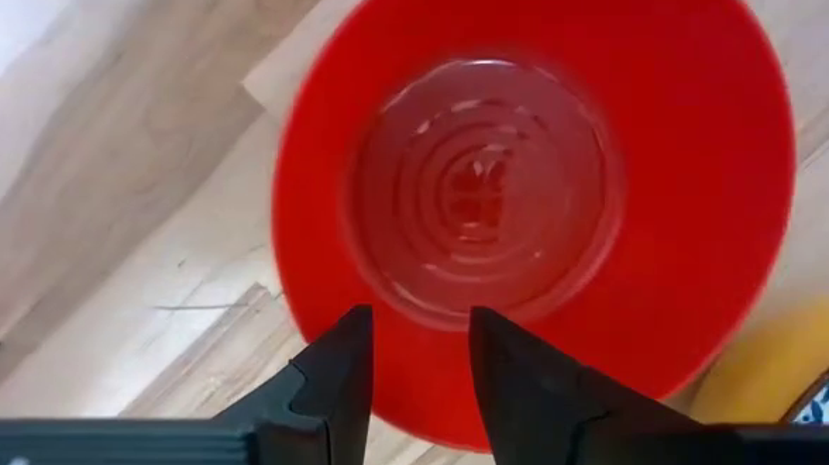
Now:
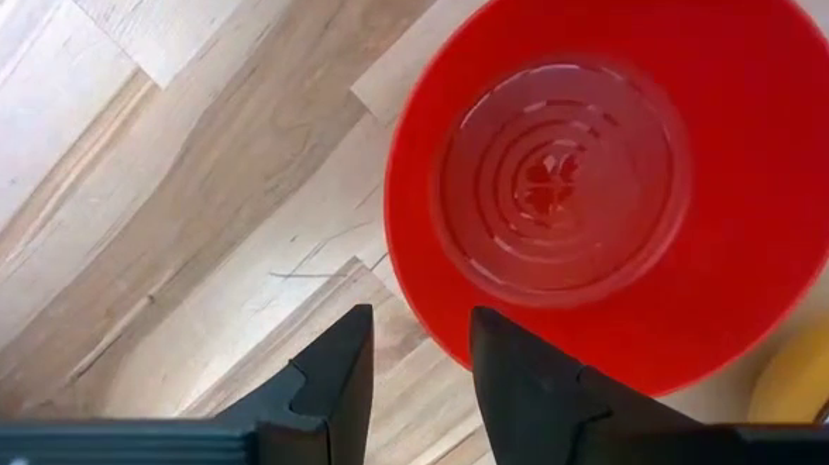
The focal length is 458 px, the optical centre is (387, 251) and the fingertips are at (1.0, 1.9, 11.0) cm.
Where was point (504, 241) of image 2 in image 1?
[429, 260]
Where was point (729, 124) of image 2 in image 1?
[659, 127]
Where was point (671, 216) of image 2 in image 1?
[607, 224]
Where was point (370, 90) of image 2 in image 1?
[267, 85]
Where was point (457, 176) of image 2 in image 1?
[370, 187]
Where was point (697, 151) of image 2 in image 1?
[626, 156]
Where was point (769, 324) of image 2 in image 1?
[720, 338]
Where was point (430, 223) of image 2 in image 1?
[342, 241]
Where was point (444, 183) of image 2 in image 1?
[356, 195]
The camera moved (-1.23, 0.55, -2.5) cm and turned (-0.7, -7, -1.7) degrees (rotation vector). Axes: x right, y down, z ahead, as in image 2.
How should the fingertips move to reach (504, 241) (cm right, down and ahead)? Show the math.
In image 1: (429, 260)
Lens distortion: small
Corrected for the turn = (429, 260) rotated by (0.7, 7, 1.7) degrees = (486, 257)
Parallax in x = 486 - 504 = -18 px
Pixels from centre = 486 - 387 = 99 px
Depth = (focal length * move right - pixels from centre * move ahead) / parallax = (458 * (-1.23) - 99 * (-2.5)) / (-18) = (-563.34 - (-247.5)) / (-18) = -315.84 / (-18) = 17.5 cm
Right of the camera = (x - centre x) * depth / focal length = (504 - 387) * 17.5 / 458 = 4.5 cm
Down from the camera = (y - centre y) * depth / focal length = (241 - 251) * 17.5 / 458 = -0.4 cm
From the fingertips = (right, down, depth) - fingertips = (4.5, -0.4, 17.5) - (1.0, 1.9, 11.0) = (3.5, -2.3, 6.5) cm
Between the fingers? no
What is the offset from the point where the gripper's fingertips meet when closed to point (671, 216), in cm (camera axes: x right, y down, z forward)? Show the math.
In image 1: (607, 224)
Lens distortion: small, but the point shifts too little to triangulate reliably
Estimated depth ~ 16.8 cm
Right of the camera ~ 10.6 cm
Down from the camera ~ -1.3 cm
From the fingertips = (right, down, depth) - fingertips = (10.6, -1.3, 16.8) - (1.0, 1.9, 11.0) = (9.6, -3.2, 5.8) cm
Between the fingers? no
